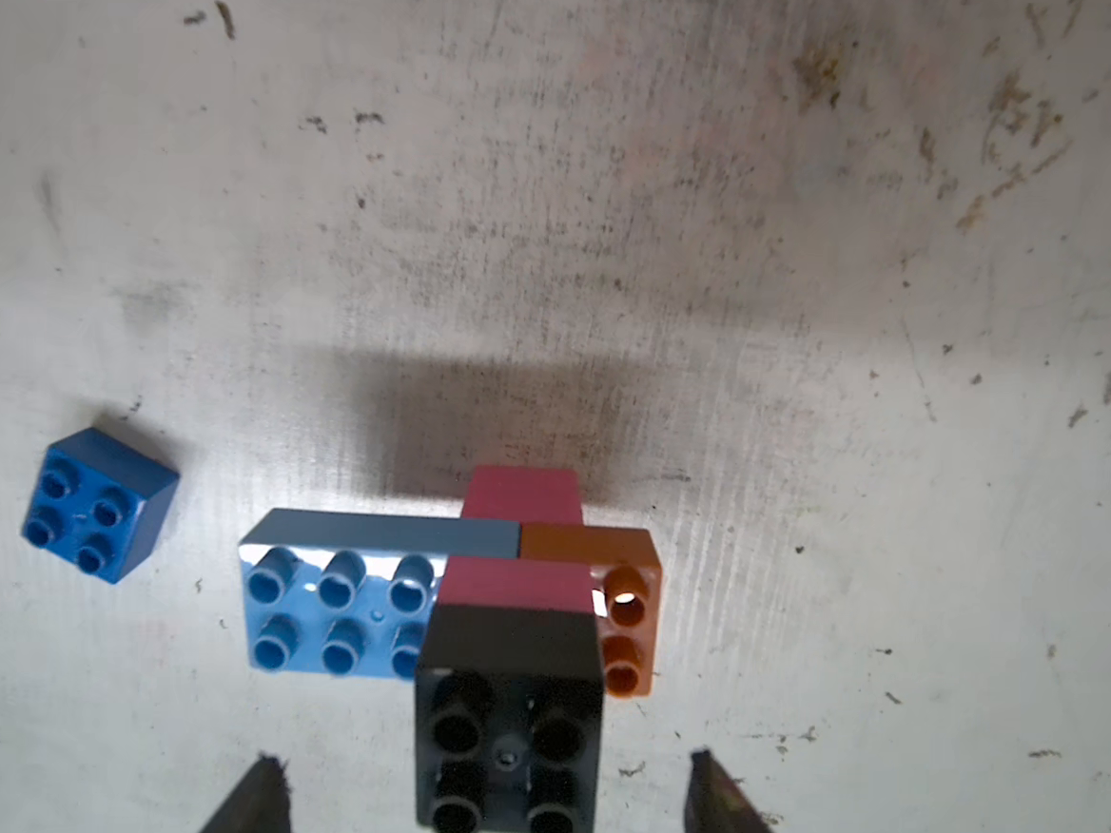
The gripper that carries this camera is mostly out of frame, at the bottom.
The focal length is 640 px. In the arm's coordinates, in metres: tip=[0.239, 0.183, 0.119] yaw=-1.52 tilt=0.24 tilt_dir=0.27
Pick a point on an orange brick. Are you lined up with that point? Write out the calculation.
Orange brick: at (615, 552)
Going straight down, the gripper lands at: (496, 752)
Error right in the image: about 0.025 m
Error up in the image: about 0.016 m
Image right, in the arm's axes = (cos(yaw), sin(yaw)) = (cos(-1.52), sin(-1.52)) = (0.051, -0.999)
Image up, in the arm's axes = (-sin(yaw), cos(yaw)) = (0.999, 0.051)
Move = error right * image right + error up * image up = 0.025 * (0.051, -0.999) + 0.016 * (0.999, 0.051) = (0.017, -0.024) m
Goal = tip + move = (0.239, 0.183) + (0.017, -0.024) = (0.256, 0.159) m
Length of the move = sqrt(0.017^2 + (-0.024)^2) = 0.029 m
Lined up (within 0.02 m)? 0.029 >= 0.02, so no
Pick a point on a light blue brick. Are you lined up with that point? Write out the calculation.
Light blue brick: at (342, 576)
Going straight down, the gripper lands at: (496, 752)
Error right in the image: about -0.034 m
Error up in the image: about 0.012 m
Image right, in the arm's axes = (cos(yaw), sin(yaw)) = (cos(-1.52), sin(-1.52)) = (0.051, -0.999)
Image up, in the arm's axes = (-sin(yaw), cos(yaw)) = (0.999, 0.051)
Move = error right * image right + error up * image up = -0.034 * (0.051, -0.999) + 0.012 * (0.999, 0.051) = (0.010, 0.035) m
Goal = tip + move = (0.239, 0.183) + (0.010, 0.035) = (0.249, 0.218) m
Length of the move = sqrt(0.010^2 + 0.035^2) = 0.036 m
Lined up (within 0.02 m)? 0.036 >= 0.02, so no
